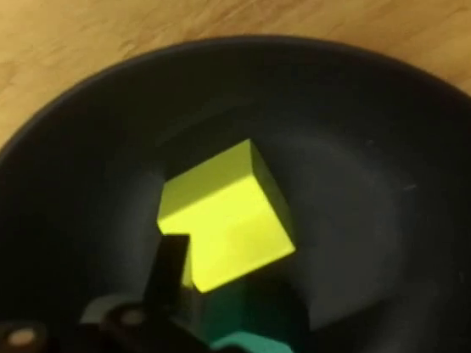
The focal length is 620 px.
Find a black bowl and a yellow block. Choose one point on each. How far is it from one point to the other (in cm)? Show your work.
Black bowl: pixel (427, 198), depth ~ 19.9 cm
Yellow block: pixel (223, 204), depth ~ 18.5 cm
Difference across the image ~ 6.5 cm
Depth difference = 19.9 - 18.5 = 1.4 cm
Distance = sqrt(difference across the image**2 + depth difference**2) = sqrt(6.5**2 + 1.4**2) = 6.6 cm
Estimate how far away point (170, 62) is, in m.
0.15
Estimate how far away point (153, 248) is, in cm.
22.3
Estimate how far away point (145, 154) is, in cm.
20.4
